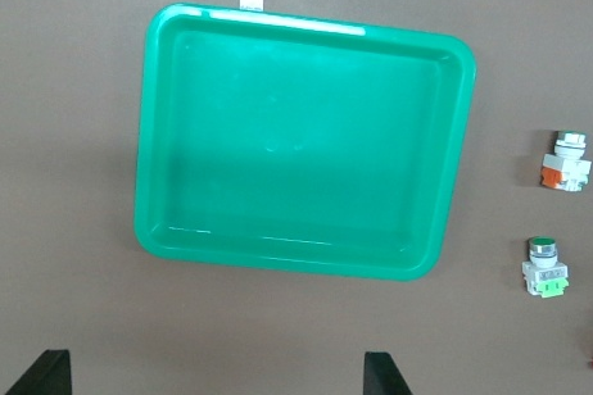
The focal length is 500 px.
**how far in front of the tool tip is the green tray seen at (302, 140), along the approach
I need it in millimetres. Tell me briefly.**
Roughly 382mm ahead of the tips.

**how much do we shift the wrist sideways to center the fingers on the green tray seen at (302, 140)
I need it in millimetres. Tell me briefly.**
Approximately 66mm to the right.

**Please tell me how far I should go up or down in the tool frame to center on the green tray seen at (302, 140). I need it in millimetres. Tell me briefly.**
Offset is 66mm up.

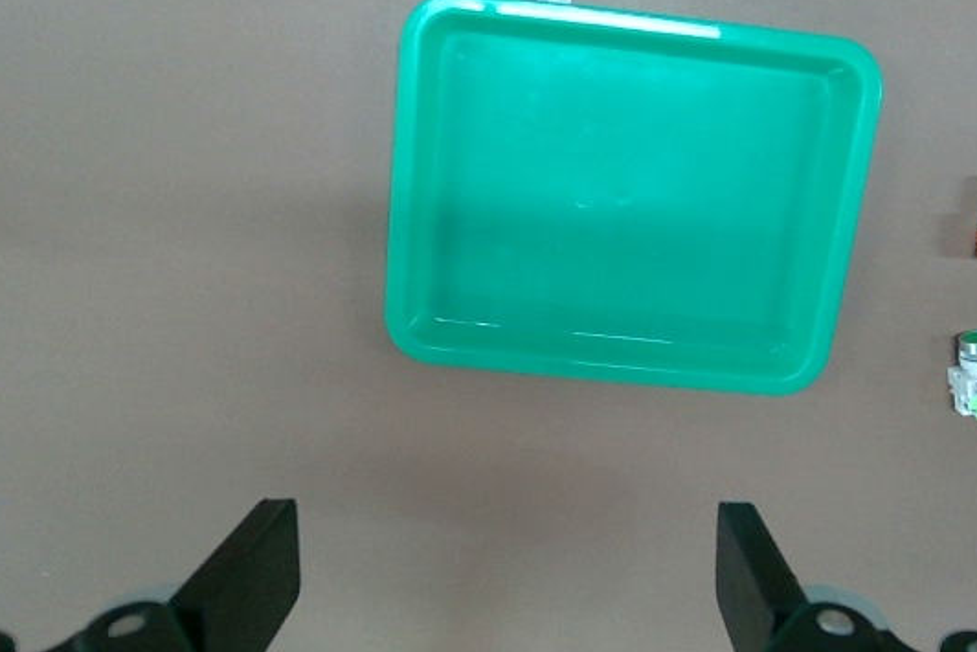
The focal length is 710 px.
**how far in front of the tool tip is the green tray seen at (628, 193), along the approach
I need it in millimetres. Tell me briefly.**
Roughly 374mm ahead of the tips.

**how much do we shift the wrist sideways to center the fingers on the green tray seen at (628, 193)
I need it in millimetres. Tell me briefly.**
Approximately 65mm to the right.

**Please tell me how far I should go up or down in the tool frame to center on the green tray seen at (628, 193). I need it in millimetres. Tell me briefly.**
Offset is 71mm up.

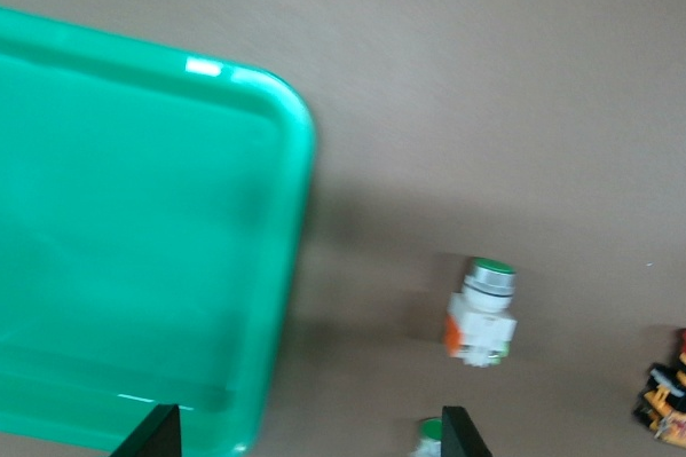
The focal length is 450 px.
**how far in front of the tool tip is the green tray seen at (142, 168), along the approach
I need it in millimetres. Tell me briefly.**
Roughly 128mm ahead of the tips.

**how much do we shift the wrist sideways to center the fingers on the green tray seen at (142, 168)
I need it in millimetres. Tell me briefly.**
Approximately 116mm to the left.

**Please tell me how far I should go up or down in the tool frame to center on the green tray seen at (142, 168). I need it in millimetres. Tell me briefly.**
Offset is 102mm up.

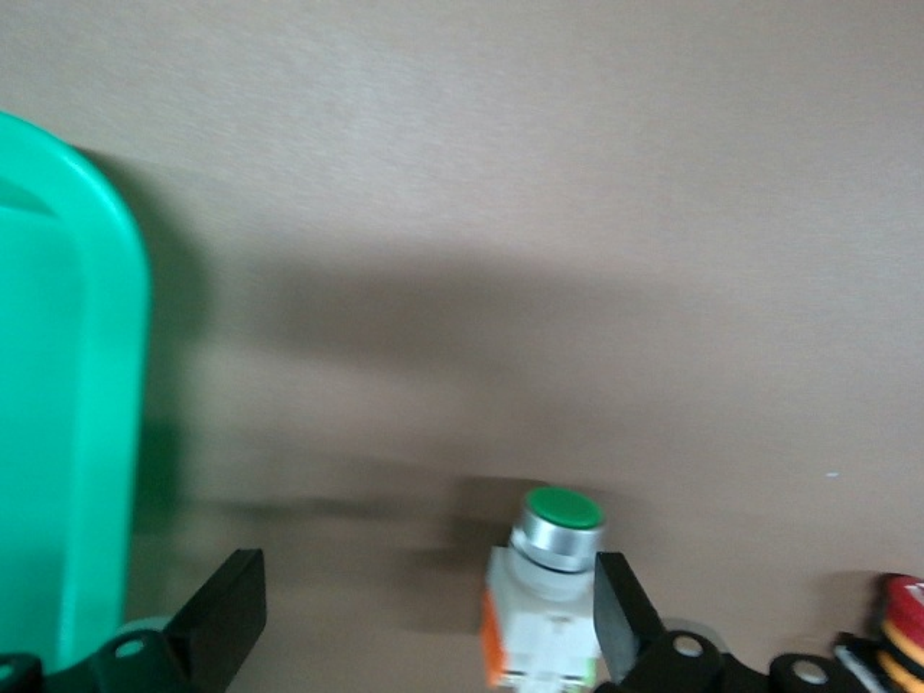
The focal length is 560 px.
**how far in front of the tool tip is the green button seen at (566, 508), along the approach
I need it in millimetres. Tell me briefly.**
Roughly 20mm ahead of the tips.

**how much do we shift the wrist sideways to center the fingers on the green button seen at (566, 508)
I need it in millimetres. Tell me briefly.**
Approximately 43mm to the right.

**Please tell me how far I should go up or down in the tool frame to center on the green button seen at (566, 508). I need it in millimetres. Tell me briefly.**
Offset is 9mm up.

